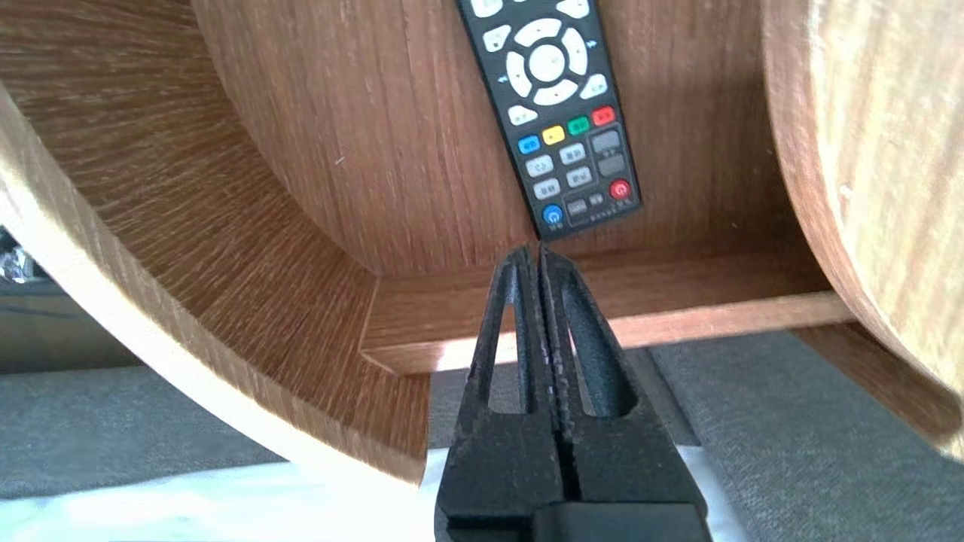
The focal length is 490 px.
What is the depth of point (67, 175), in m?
0.11
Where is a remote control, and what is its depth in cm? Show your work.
Pixel: (553, 112)
Opposite edges: (499, 123), (613, 83)
Apparent size = sqrt((613 - 499)**2 + (123 - 83)**2) = 121 px
Actual size ~ 4.7 cm
Depth = focal length * actual size / apparent size = 490 * 4.7 / 121 = 19.0 cm
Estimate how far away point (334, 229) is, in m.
0.23
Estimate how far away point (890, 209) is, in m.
0.12
